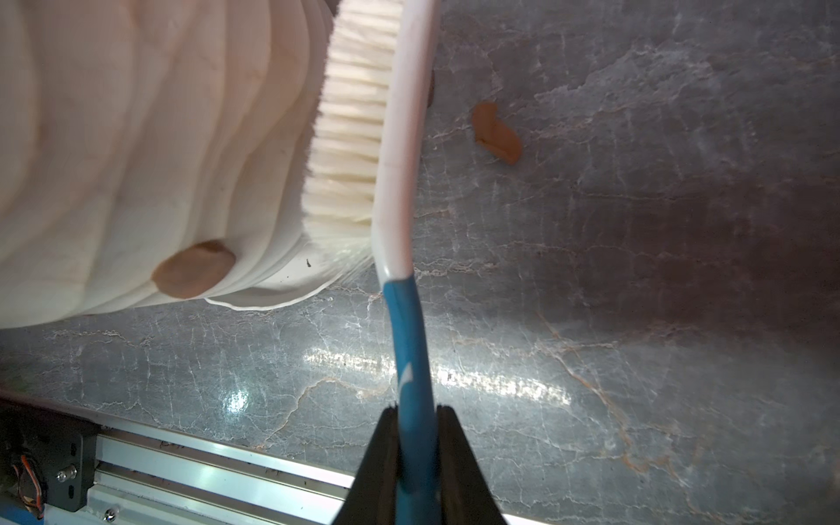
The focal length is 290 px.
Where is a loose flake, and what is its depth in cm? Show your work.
Pixel: (496, 134)
Edge pixels: (475, 105), (514, 164)
Span in the image = sqrt((514 - 475)**2 + (164 - 105)**2) = 71 px
Physical span ~ 4.5 cm
Distance from the camera = focal length * physical span / span in the image = 290 * 4.5 / 71 = 18.4 cm
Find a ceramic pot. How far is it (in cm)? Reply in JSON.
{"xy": [136, 136], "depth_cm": 7.6}
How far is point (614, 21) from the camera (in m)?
0.18
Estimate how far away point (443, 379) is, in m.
0.20
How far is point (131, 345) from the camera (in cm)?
25.3
